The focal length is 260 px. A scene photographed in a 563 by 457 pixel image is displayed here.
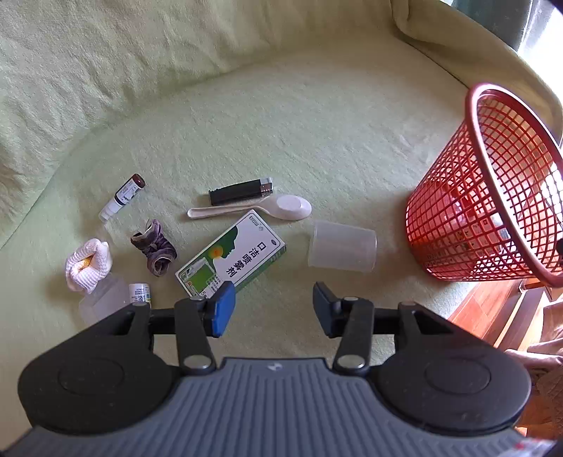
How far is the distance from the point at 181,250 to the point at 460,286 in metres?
0.36

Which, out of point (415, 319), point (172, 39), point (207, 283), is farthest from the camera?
point (172, 39)

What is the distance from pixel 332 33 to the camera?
47.1cm

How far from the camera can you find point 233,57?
0.40 m

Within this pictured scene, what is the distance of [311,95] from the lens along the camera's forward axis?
397 mm

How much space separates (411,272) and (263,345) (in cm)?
19.1

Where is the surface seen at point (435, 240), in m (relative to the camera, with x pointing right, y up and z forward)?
(0.156, -0.013, 0.232)

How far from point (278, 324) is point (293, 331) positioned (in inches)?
0.71

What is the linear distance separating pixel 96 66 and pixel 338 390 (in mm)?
437

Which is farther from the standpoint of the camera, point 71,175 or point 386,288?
point 71,175

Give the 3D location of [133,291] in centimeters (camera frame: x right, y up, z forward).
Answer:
(-16.5, -7.2, 25.8)

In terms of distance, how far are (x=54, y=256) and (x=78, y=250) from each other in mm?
113

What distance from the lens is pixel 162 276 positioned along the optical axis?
29.0 centimetres

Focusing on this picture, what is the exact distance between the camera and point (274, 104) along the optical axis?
1.278ft

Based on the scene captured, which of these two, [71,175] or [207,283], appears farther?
[71,175]

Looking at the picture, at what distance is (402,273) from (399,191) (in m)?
0.11

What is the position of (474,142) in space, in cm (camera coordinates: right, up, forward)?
(13.0, 5.7, 13.4)

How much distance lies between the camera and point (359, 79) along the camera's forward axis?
412 millimetres

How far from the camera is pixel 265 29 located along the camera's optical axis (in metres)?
0.38

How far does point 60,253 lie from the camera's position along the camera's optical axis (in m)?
0.30

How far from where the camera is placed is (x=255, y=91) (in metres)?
0.40

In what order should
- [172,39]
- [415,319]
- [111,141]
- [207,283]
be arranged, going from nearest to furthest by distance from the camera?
[415,319], [207,283], [172,39], [111,141]
